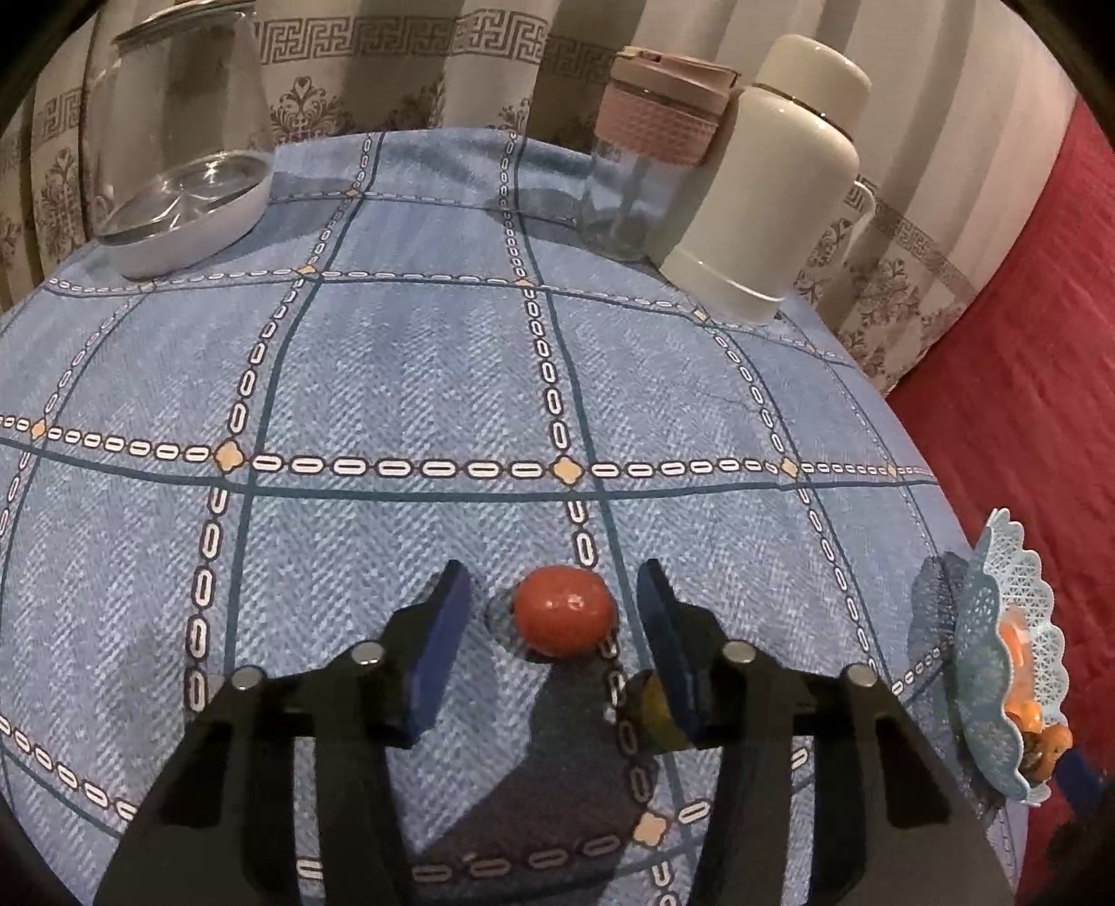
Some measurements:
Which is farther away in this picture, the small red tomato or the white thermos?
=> white thermos
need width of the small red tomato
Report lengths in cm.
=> 2.9
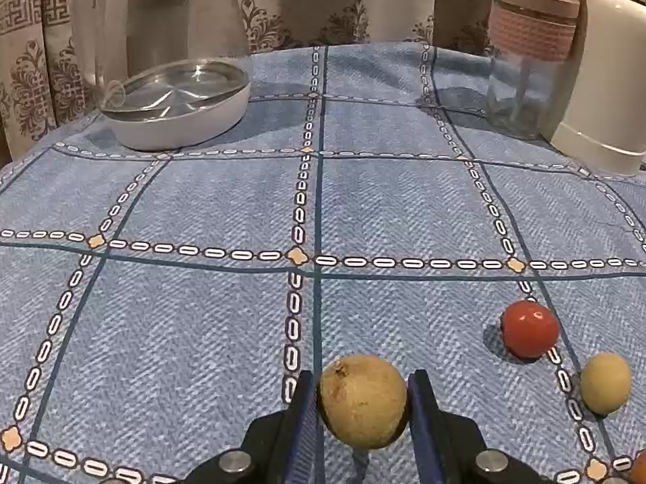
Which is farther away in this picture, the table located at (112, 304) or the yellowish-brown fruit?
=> table
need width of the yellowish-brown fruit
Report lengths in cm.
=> 2.4
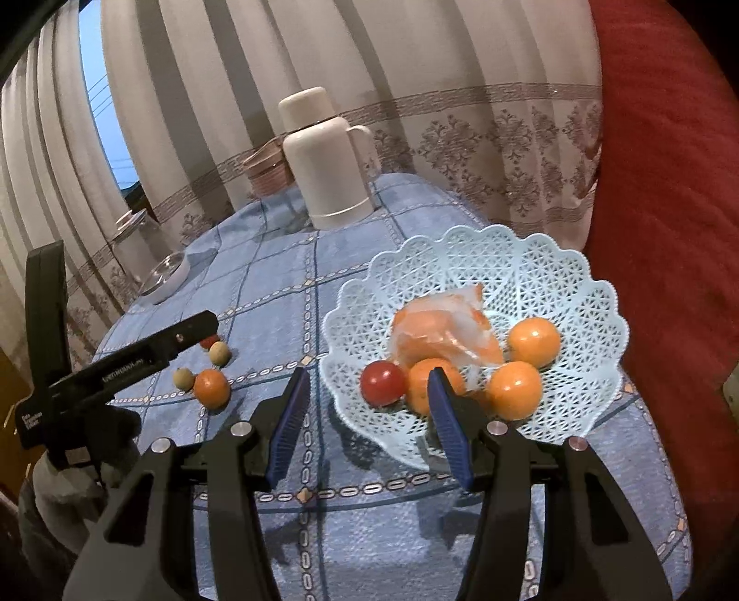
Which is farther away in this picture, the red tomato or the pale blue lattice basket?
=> pale blue lattice basket
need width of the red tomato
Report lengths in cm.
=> 3.0
